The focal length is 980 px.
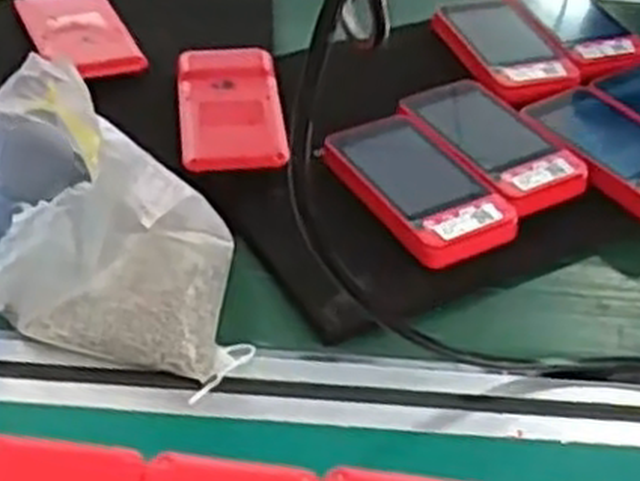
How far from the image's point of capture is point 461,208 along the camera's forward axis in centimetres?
54.1

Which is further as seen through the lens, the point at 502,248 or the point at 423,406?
the point at 502,248

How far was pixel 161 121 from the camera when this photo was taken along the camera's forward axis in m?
0.626

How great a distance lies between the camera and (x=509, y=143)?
1.951ft

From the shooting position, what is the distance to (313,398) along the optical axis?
47.8 centimetres

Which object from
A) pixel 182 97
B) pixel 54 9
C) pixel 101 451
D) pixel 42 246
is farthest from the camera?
pixel 54 9

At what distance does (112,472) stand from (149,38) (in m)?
0.413

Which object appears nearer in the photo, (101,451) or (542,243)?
(101,451)

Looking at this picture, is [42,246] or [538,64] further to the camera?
[538,64]

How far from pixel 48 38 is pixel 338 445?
0.357m

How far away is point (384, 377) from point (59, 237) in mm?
171

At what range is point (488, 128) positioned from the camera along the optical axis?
1.994 ft

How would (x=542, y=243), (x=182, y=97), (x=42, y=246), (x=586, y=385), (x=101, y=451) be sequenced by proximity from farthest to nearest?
(x=182, y=97)
(x=542, y=243)
(x=586, y=385)
(x=42, y=246)
(x=101, y=451)

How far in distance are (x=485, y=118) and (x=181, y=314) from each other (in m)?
0.246

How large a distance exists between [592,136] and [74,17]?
0.357 metres

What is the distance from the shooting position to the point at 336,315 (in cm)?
50.4

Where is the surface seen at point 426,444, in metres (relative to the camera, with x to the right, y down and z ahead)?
(0.051, 0.096, 0.462)

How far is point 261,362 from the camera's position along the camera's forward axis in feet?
1.611

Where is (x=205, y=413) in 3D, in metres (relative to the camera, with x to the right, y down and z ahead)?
(-0.054, 0.082, 0.466)

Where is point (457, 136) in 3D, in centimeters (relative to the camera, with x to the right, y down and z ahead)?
(8.5, -6.4, 60.5)

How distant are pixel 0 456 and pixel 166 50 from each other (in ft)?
1.278

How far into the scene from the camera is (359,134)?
1.974 feet

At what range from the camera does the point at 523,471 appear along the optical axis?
45.4 cm
